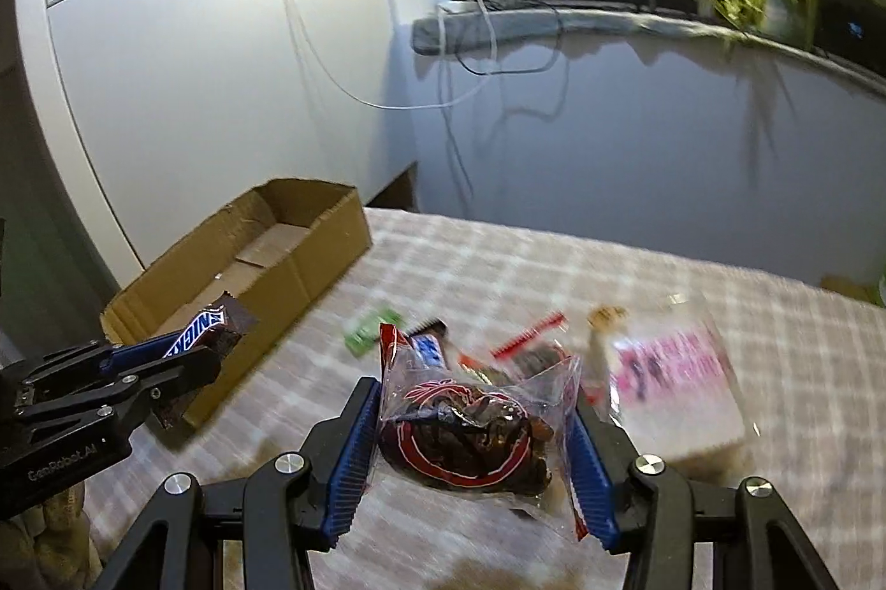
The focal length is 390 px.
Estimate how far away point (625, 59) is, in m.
0.551
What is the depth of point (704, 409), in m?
0.178
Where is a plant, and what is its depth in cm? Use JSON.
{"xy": [740, 5], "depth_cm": 36.8}
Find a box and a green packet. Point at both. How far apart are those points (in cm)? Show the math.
Box: at (297, 218), depth ≈ 43.0 cm
Green packet: at (364, 336), depth ≈ 29.0 cm
Difference in the image plane ≈ 17.1 cm
Depth difference = 43.0 - 29.0 = 14.0 cm
Straight-line distance = √(difference in the image plane² + depth difference²) = √(17.1² + 14.0²) = 22.1 cm
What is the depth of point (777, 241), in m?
0.612
